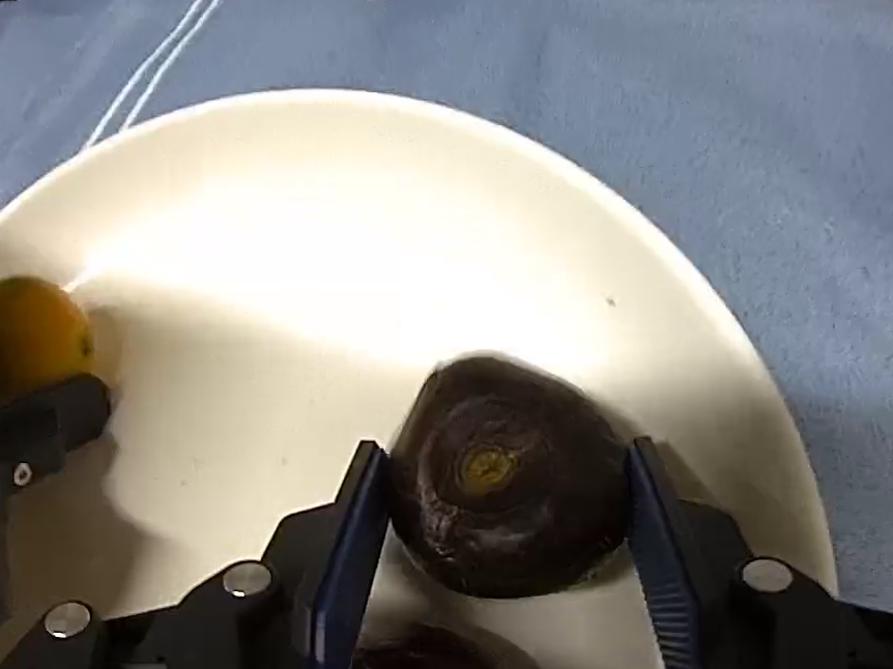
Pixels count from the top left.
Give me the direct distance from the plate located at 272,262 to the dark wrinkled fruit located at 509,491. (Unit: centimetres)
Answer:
9.0 centimetres
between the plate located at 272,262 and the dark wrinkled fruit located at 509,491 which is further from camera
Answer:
The plate
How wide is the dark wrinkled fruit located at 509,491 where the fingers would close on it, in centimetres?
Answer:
4.0 centimetres
